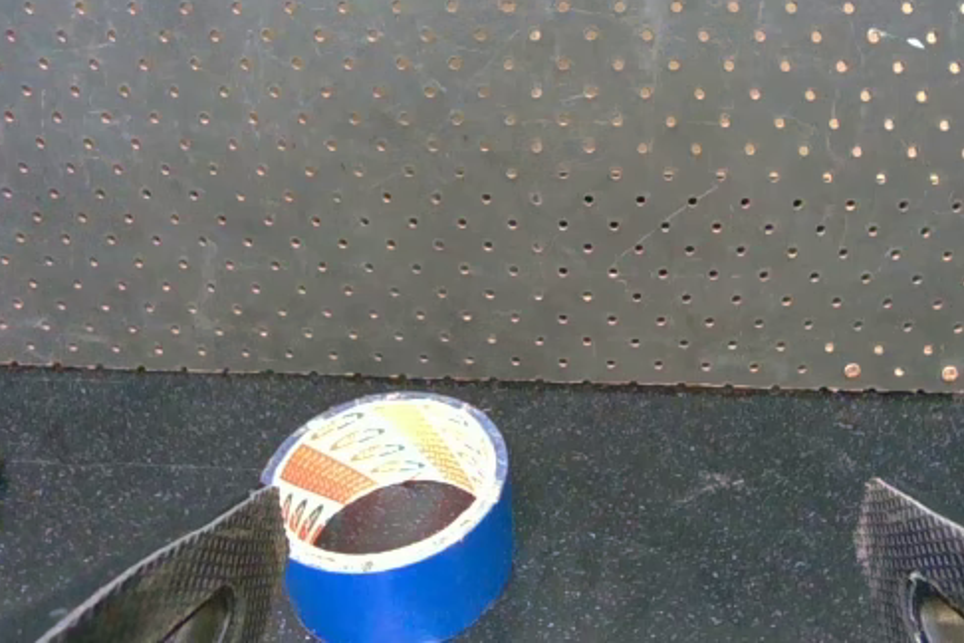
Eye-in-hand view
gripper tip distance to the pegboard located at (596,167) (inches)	9.1
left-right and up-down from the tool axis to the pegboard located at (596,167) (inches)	right: 0.3 and down: 0.8
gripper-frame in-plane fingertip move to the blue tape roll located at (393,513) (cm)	left: 8.1 and down: 14.7
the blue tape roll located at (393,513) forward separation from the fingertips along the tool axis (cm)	13.0
